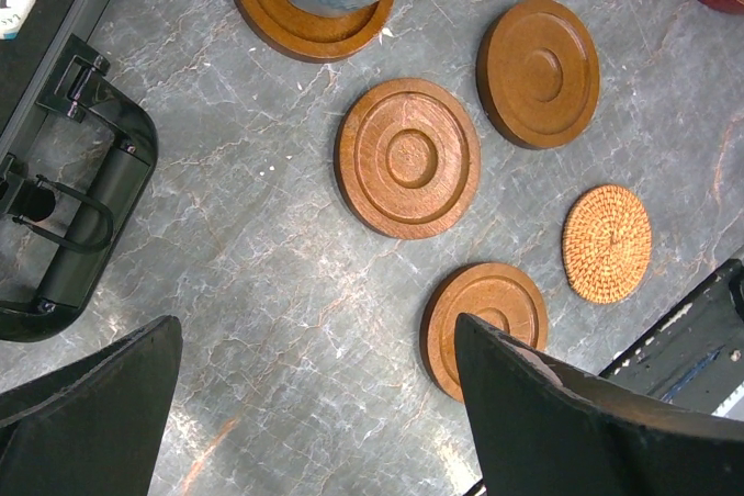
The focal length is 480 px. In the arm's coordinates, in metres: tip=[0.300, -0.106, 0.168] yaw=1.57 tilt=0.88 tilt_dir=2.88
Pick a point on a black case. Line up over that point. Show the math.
Black case: at (99, 195)
Where the gripper would land: (242, 285)
Error right in the picture: about -0.079 m
Error up in the picture: about 0.052 m
Picture right, in the arm's axes = (cos(yaw), sin(yaw)) = (cos(1.57), sin(1.57)) = (0.001, 1.000)
Picture up, in the arm's axes = (-sin(yaw), cos(yaw)) = (-1.000, 0.001)
Move = error right * picture right + error up * picture up = -0.079 * (0.001, 1.000) + 0.052 * (-1.000, 0.001) = (-0.052, -0.079) m
Target = tip + move = (0.300, -0.106) + (-0.052, -0.079) = (0.248, -0.185) m
Length of the move = sqrt((-0.052)^2 + (-0.079)^2) = 0.095 m
Lined up already (within 0.02 m)? 0.095 >= 0.02, so no
